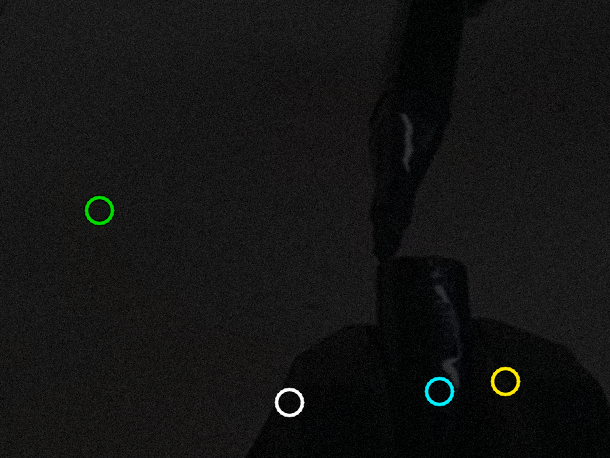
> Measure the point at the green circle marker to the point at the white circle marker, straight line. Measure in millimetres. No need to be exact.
About 180 mm
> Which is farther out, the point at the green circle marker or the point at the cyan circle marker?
The point at the green circle marker
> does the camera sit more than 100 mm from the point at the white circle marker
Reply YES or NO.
NO
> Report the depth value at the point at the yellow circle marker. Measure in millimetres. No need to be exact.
About 79 mm
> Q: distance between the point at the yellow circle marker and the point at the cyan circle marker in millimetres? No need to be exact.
About 11 mm
